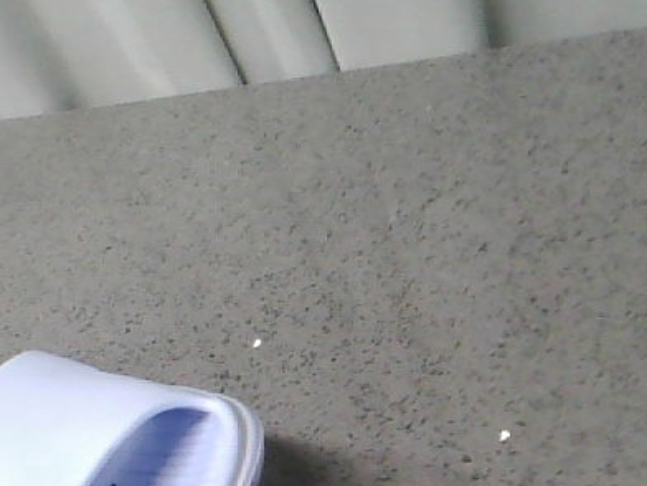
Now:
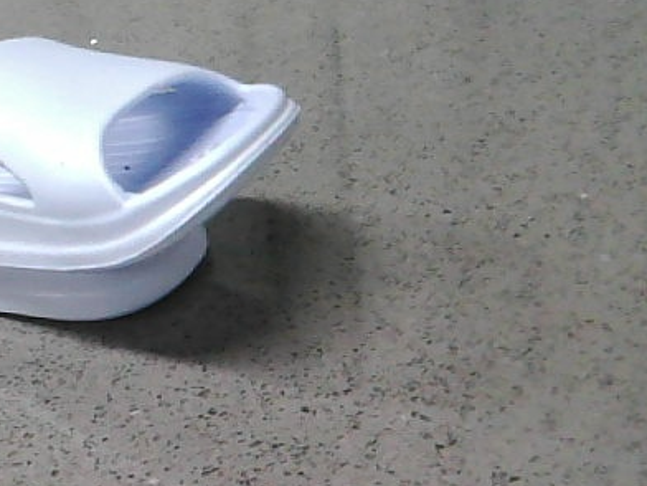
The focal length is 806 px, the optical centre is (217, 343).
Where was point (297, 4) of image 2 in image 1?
[303, 138]
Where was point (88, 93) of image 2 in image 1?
[52, 469]
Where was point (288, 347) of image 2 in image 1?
out of view
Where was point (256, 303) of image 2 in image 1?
out of view
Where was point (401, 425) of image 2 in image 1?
out of view
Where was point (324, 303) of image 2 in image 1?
out of view
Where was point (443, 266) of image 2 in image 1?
out of view
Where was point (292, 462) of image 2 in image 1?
out of view
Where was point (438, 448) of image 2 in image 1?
out of view
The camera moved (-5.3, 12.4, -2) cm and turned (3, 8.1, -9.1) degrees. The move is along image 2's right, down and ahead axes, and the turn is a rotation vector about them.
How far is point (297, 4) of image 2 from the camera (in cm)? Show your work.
Match in image 1: (303, 138)
Lens distortion: small
Corrected for the turn = (303, 138) rotated by (-3, -8.1, 9.1) degrees = (216, 191)
Shift in y = 191 - 4 = 187 px
Pixels from centre = 191 - 343 = -152 px
Depth = (focal length * move down - pixels from centre * move ahead) / shift = (806 * 12.4 - (-152) * (-2)) / 187 = (9994.4 - 304) / 187 = 9690.4 / 187 = 51.8 cm
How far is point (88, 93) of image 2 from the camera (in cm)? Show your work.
Match in image 1: (52, 469)
Lens distortion: small
Corrected for the turn = (52, 469) rotated by (-3, -8.1, 9.1) degrees = (-95, 480)
Shift in y = 480 - 93 = 387 px
Pixels from centre = 480 - 343 = 137 px
Depth = (focal length * move down - pixels from centre * move ahead) / shift = (806 * 12.4 - 137 * (-2)) / 387 = (9994.4 - (-274)) / 387 = 10268.4 / 387 = 26.5 cm
